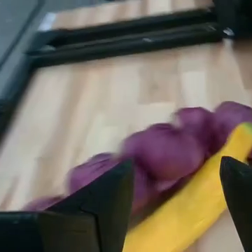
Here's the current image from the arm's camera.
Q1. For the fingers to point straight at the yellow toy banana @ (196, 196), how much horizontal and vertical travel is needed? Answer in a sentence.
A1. To face the yellow toy banana @ (196, 196) head-on, the hand should translate 20 millimeters right and 52 millimeters down.

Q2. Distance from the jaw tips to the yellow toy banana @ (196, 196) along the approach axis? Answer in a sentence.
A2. The remaining forward travel before the fingers are even with the yellow toy banana @ (196, 196) is 48 millimeters.

